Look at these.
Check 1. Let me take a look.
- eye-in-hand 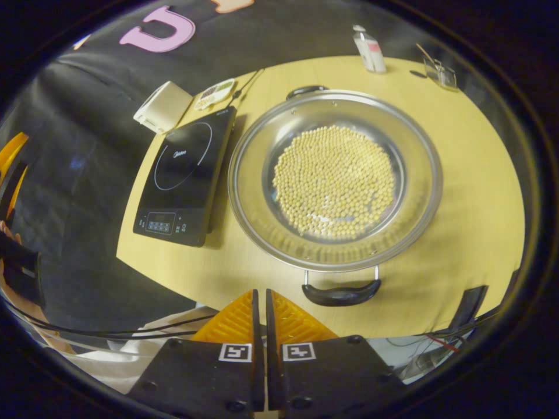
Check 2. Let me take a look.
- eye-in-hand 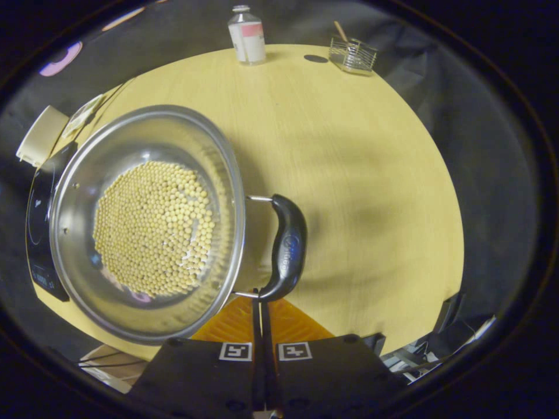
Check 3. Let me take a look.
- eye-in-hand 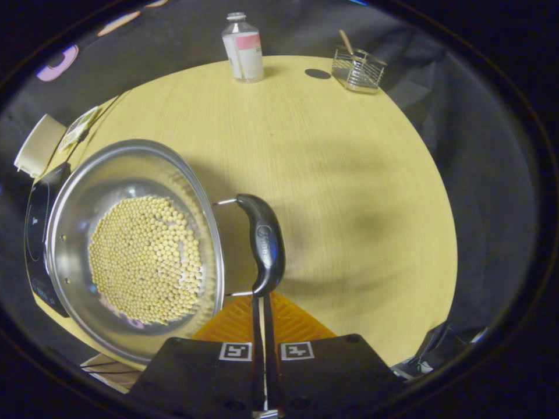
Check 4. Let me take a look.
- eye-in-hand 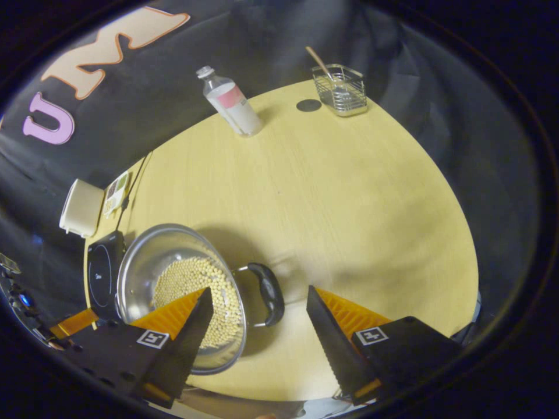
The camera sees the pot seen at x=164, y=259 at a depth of 10.2 inches.
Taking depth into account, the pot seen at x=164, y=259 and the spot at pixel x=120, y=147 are 17.9 inches apart.
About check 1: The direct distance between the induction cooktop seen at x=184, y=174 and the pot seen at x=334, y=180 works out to 10.7 inches.
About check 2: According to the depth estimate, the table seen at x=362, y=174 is 7.6 inches from the camera.
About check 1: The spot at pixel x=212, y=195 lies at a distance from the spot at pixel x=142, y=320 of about 39.8 inches.
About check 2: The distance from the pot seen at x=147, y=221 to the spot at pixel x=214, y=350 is 7.3 inches.
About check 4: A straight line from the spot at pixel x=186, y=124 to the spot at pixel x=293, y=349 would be 24.7 inches long.
